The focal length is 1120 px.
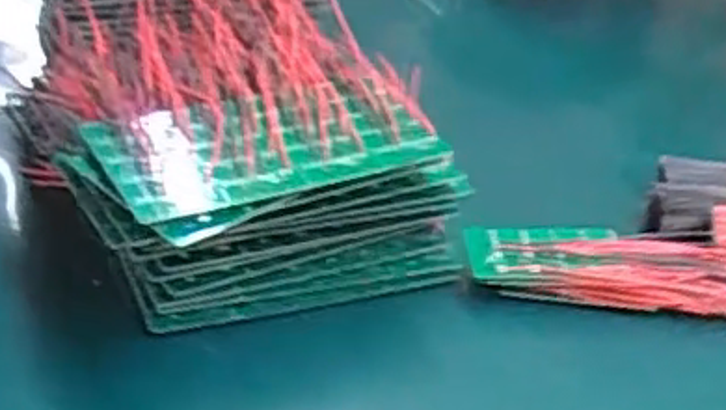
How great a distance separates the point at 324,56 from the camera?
0.730 m

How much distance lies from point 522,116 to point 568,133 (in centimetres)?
5.4

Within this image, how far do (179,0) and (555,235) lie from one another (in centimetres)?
29.7

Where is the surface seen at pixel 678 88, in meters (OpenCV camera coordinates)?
(0.335, -0.124, 1.171)

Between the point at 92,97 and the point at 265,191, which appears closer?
the point at 265,191

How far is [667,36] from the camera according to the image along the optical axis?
1.166 m

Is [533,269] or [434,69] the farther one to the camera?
[434,69]

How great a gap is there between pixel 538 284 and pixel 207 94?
0.234 metres

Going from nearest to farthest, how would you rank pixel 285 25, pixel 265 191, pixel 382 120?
1. pixel 265 191
2. pixel 382 120
3. pixel 285 25

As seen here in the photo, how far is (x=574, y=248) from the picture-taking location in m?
0.702

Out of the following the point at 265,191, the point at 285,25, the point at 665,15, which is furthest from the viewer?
the point at 665,15

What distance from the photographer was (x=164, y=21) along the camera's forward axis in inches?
29.83

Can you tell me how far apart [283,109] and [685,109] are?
0.637 metres

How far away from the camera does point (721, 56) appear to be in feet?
3.787

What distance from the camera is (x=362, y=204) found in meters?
0.661

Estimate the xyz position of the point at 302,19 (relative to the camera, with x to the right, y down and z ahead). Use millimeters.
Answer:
(-40, -125, 759)

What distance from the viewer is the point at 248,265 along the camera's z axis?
65.7 cm

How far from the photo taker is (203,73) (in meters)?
0.703

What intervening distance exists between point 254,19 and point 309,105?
0.320 ft

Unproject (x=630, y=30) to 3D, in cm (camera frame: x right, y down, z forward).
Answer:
(28.4, -18.5, 117.4)

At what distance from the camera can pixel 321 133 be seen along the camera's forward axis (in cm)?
66.3

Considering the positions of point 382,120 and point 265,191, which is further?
point 382,120

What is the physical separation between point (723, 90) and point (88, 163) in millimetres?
762
